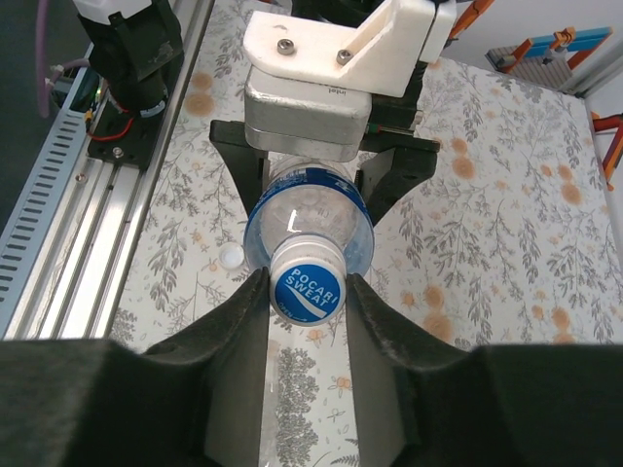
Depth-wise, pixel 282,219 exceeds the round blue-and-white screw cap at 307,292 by 3 cm.
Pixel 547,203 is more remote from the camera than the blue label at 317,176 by 43 cm.
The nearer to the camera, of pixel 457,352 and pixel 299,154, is pixel 457,352.
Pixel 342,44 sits 13 cm from the camera.
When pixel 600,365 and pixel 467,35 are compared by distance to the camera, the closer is pixel 600,365.
